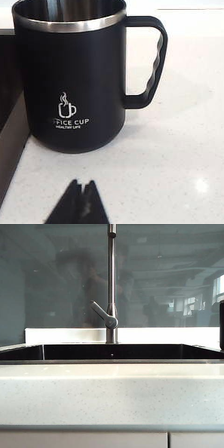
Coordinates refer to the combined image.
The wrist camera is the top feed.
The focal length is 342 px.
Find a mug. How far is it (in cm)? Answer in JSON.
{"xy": [71, 78], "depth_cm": 23.4}
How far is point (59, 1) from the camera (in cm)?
28.2
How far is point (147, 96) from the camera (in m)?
0.28
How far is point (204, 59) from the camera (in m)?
0.42
